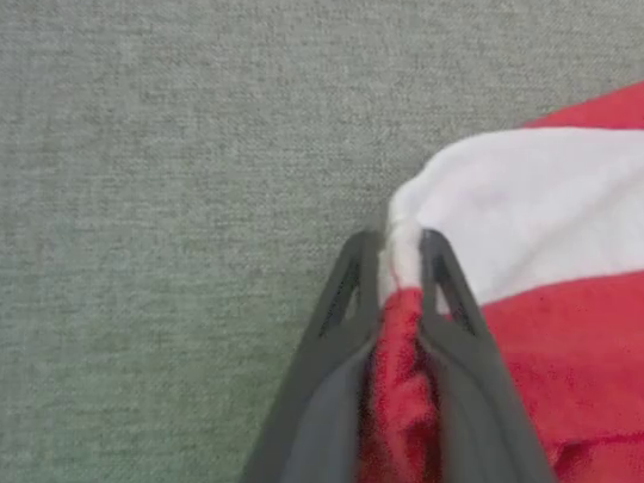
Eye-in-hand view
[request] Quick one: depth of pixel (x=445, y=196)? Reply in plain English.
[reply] 11.2cm or so.
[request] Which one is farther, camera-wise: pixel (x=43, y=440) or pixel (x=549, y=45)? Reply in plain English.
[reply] Pixel (x=549, y=45) is farther.
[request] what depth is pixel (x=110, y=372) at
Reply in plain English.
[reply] 11.0cm.
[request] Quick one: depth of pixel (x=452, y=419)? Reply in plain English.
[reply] It's roughly 7.2cm from the lens.
